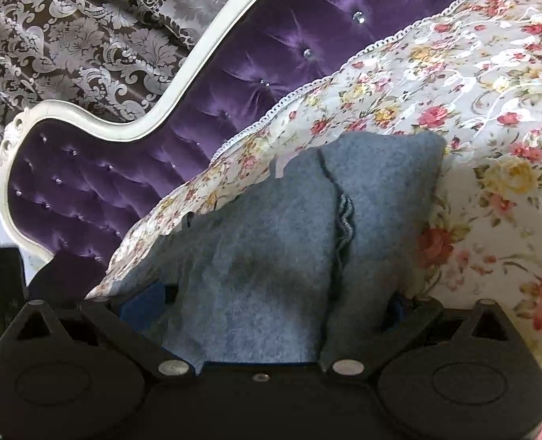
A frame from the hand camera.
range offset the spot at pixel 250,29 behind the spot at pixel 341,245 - 254 millimetres
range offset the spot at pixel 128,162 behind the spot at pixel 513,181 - 548 millimetres
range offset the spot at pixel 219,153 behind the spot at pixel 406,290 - 414 millimetres
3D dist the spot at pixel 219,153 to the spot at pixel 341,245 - 444 millimetres
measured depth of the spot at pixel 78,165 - 670 millimetres
